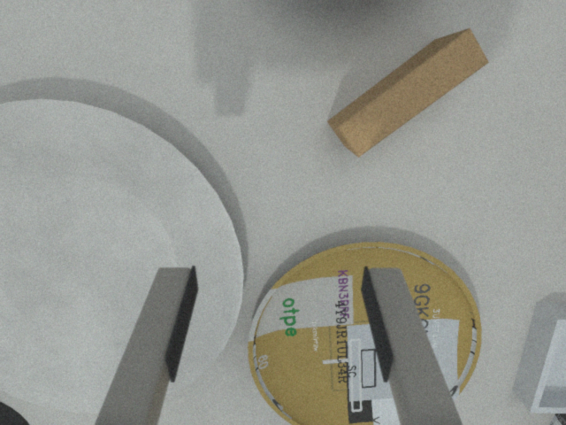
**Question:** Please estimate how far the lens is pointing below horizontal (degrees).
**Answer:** 73°

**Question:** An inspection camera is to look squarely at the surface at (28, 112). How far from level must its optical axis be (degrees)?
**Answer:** 70°

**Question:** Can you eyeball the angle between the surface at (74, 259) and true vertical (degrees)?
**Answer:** 90°

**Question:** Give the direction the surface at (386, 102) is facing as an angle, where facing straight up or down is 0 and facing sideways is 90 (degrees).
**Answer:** 0°

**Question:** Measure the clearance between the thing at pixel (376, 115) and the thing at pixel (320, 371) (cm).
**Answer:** 5.9 cm

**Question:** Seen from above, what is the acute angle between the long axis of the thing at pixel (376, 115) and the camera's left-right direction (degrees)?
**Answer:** 37°

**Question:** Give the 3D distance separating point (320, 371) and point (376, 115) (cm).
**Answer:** 18.9 cm

